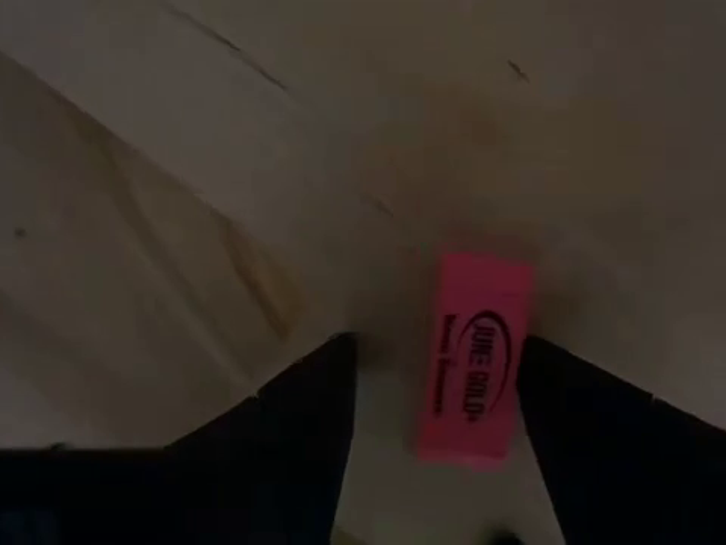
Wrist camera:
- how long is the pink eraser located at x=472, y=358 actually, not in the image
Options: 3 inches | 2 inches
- 2 inches
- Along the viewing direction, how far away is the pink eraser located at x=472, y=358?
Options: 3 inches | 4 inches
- 4 inches
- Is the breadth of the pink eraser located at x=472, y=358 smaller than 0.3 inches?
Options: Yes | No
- No
